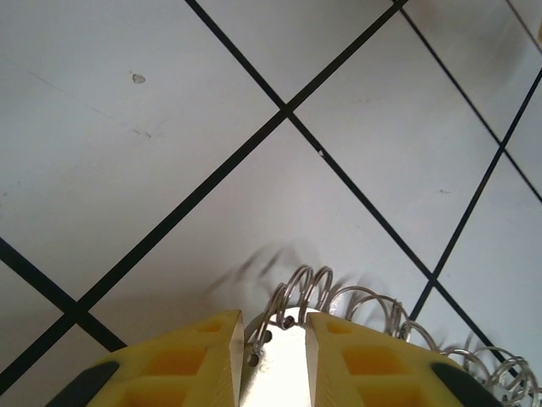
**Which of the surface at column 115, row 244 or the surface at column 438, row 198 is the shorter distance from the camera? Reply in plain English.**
That would be the surface at column 115, row 244.

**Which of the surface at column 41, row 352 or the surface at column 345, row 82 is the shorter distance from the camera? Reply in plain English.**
That would be the surface at column 41, row 352.

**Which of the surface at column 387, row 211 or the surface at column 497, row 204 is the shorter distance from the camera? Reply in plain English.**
That would be the surface at column 387, row 211.

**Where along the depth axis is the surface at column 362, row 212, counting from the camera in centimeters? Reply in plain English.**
Somewhere near 14.2 centimetres.

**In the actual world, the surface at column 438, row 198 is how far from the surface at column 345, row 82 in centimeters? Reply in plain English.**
Roughly 7.2 centimetres in a straight line.

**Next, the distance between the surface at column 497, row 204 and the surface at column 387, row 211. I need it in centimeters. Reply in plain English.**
8.0 centimetres or so.

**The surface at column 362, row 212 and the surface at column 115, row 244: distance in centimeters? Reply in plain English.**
Around 9.6 centimetres, point to point.

